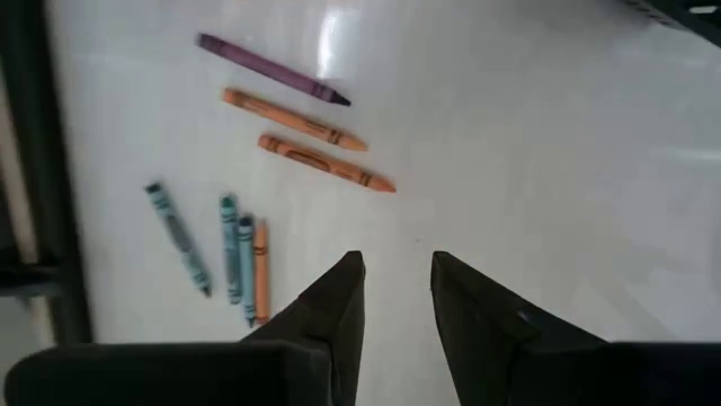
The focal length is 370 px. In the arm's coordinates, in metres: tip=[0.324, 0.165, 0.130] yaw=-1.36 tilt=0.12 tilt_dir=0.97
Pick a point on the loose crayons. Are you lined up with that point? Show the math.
Loose crayons: at (321, 162)
Spot straight below the gripper: (397, 185)
Gap right in the image: about -0.046 m
Gap up in the image: about 0.015 m
Image right, in the arm's axes = (cos(yaw), sin(yaw)) = (cos(-1.36), sin(-1.36)) = (0.209, -0.978)
Image up, in the arm's axes = (-sin(yaw), cos(yaw)) = (0.978, 0.209)
Move = gap right * image right + gap up * image up = -0.046 * (0.209, -0.978) + 0.015 * (0.978, 0.209) = (0.005, 0.048) m
New position = tip + move = (0.324, 0.165) + (0.005, 0.048) = (0.329, 0.213) m
Length of the move = sqrt(0.005^2 + 0.048^2) = 0.048 m
Lined up (within 0.02 m)? 0.048 >= 0.02, so no
